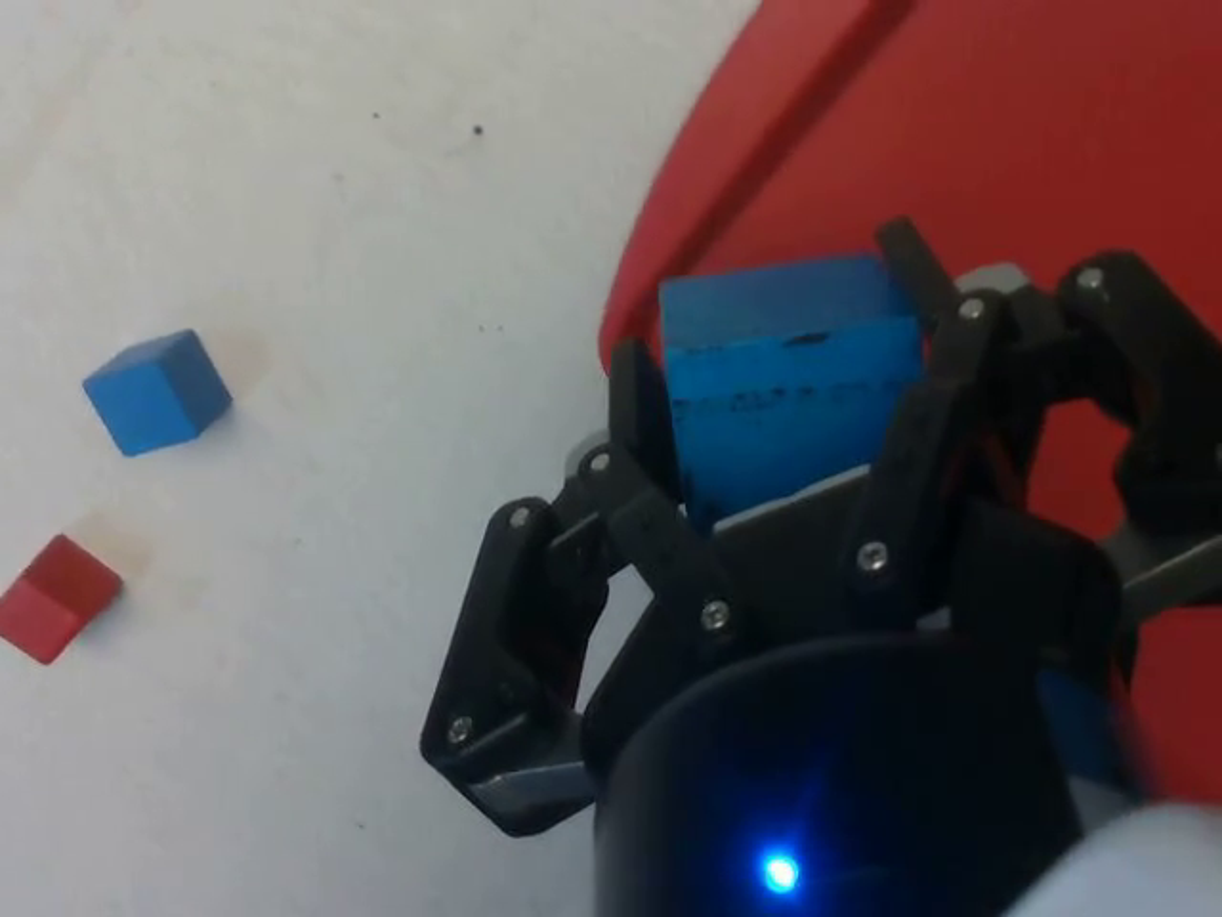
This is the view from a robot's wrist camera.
Tell me if the blue cube at [155, 390] would slide into a 8cm opening without touching the sides. Write 1 for yes and 0 for no.
=> 1
Estimate the distance between the camera and the blue cube at [155, 390].
=> 37.1cm
